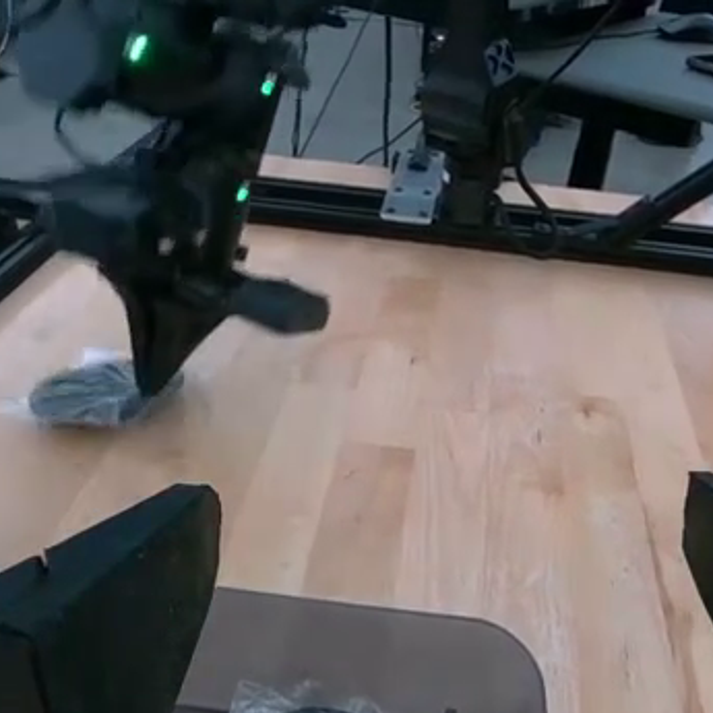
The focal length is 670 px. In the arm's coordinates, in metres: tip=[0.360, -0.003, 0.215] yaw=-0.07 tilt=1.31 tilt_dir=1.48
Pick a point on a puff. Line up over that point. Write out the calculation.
Puff: at (91, 397)
Spot straight below the gripper: below the image
Offset right in the image ≈ -0.177 m
Offset up in the image ≈ 0.243 m
Image right, in the arm's axes = (cos(yaw), sin(yaw)) = (cos(-0.07), sin(-0.07)) = (0.998, -0.070)
Image up, in the arm's axes = (-sin(yaw), cos(yaw)) = (0.070, 0.998)
Move = offset right * image right + offset up * image up = -0.177 * (0.998, -0.070) + 0.243 * (0.070, 0.998) = (-0.160, 0.255) m
New position = tip + move = (0.360, -0.003) + (-0.160, 0.255) = (0.200, 0.252) m
Length of the move = sqrt((-0.160)^2 + 0.255^2) = 0.301 m
Lined up to begin with (within 0.02 m)? 0.301 >= 0.02, so no
